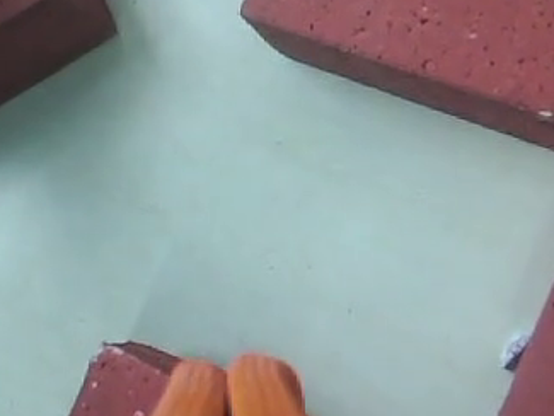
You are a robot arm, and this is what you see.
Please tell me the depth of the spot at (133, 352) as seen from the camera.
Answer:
28.6 cm
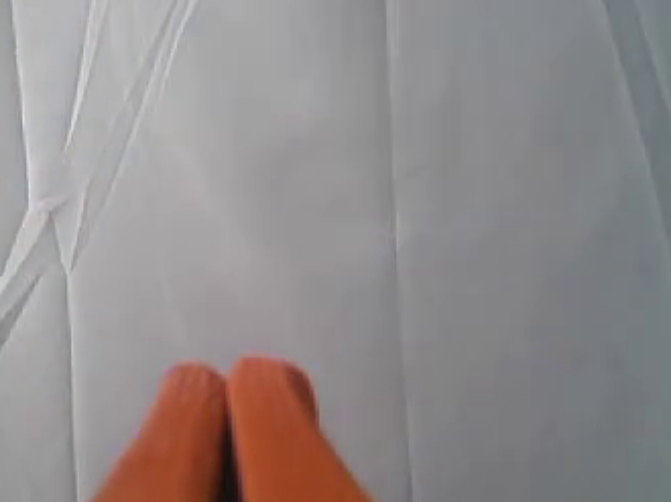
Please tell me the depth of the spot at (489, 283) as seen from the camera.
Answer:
71.5 cm
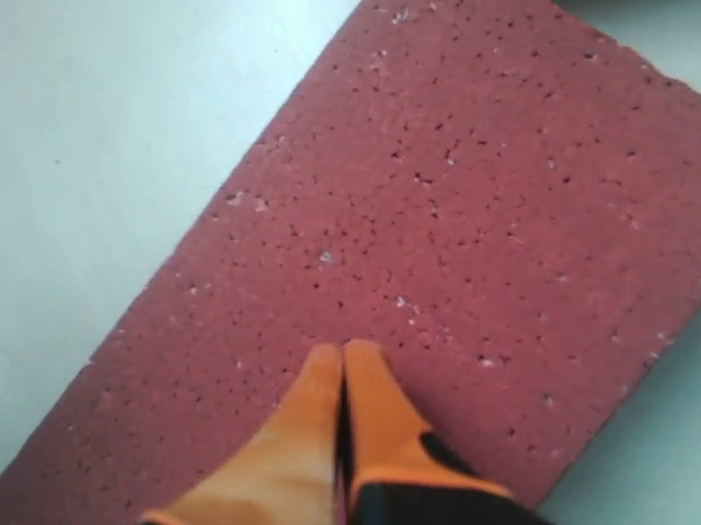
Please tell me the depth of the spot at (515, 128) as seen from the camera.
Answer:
13.1 cm
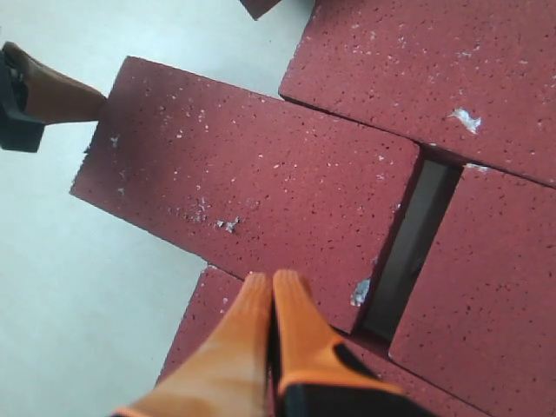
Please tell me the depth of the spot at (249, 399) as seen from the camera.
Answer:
6.2 cm
